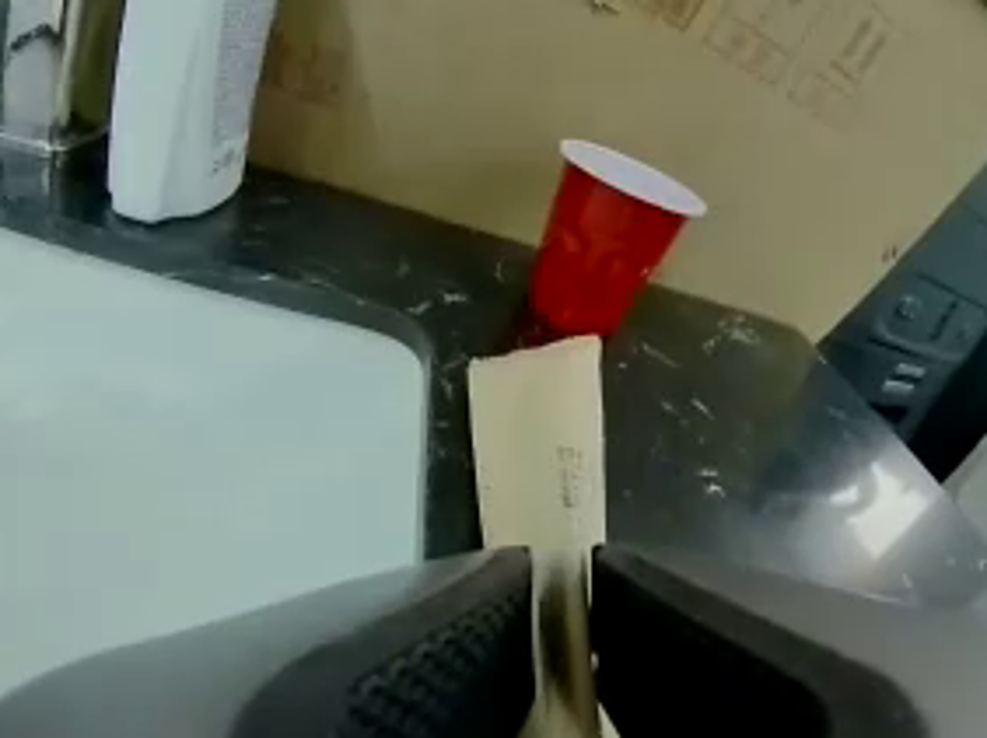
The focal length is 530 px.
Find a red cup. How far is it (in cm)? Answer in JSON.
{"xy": [603, 243], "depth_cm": 22.4}
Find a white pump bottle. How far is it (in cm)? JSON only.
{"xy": [201, 5], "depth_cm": 16.1}
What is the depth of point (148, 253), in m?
0.181
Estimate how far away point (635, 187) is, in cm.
24.6
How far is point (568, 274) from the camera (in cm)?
23.6
